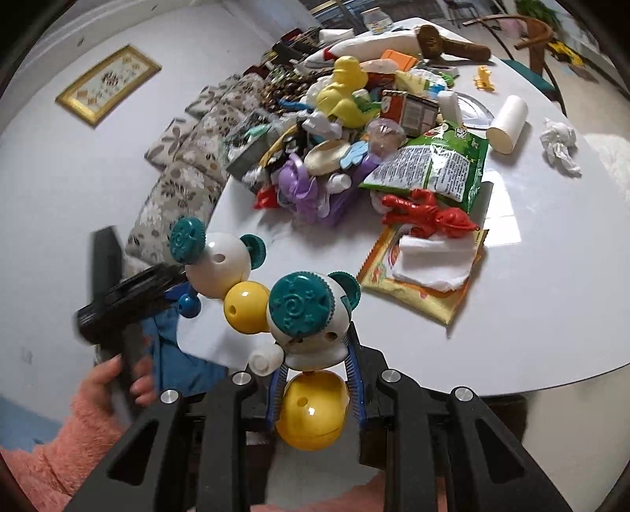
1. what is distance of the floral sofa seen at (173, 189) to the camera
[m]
1.325 metres
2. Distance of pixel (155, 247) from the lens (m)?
1.211 metres
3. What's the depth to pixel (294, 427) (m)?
0.091 metres
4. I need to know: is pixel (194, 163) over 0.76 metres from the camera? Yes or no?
yes
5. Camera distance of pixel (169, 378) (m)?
0.732 metres
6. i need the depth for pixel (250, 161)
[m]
0.402 metres
